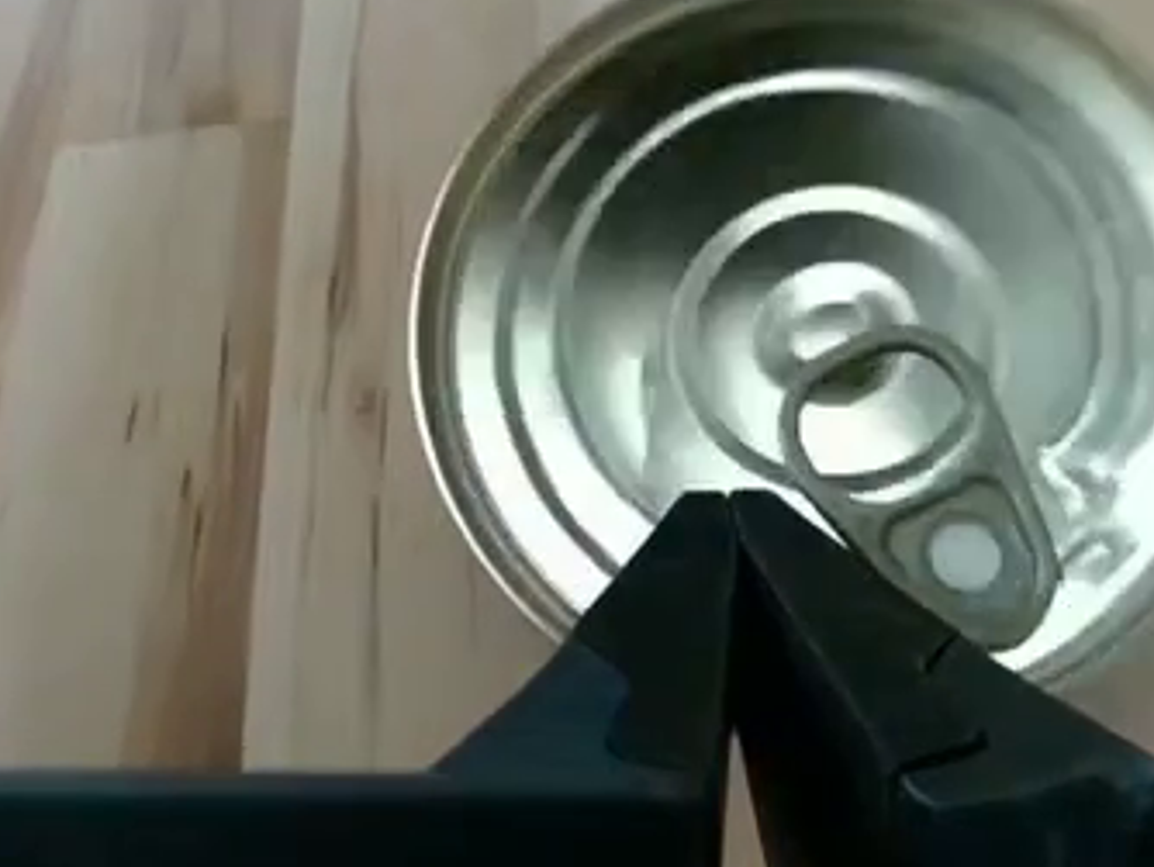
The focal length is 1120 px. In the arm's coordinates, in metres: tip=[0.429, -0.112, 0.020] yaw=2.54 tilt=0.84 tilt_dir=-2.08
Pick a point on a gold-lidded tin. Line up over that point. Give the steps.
Gold-lidded tin: at (841, 143)
Where the gripper would land: (745, 627)
Error right in the image ≈ 0.015 m
Error up in the image ≈ 0.048 m
Image right, in the arm's axes = (cos(yaw), sin(yaw)) = (cos(2.54), sin(2.54)) = (-0.824, 0.566)
Image up, in the arm's axes = (-sin(yaw), cos(yaw)) = (-0.566, -0.824)
Move = error right · image right + error up · image up = 0.015 · (-0.824, 0.566) + 0.048 · (-0.566, -0.824) = (-0.040, -0.031) m
Target = tip + move = (0.429, -0.112) + (-0.040, -0.031) = (0.389, -0.143) m
Length of the move = √((-0.040)² + (-0.031)²) = 0.051 m
Lined up to begin with (within 0.02 m)? 0.051 ≥ 0.02, so no
